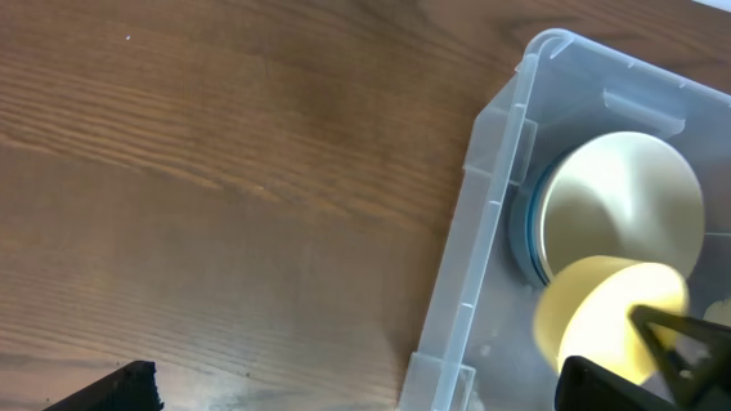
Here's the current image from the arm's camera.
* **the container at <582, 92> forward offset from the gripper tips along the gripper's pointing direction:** 34 centimetres
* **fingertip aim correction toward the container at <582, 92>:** 22 centimetres right and 2 centimetres up
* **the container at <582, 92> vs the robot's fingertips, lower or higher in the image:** higher
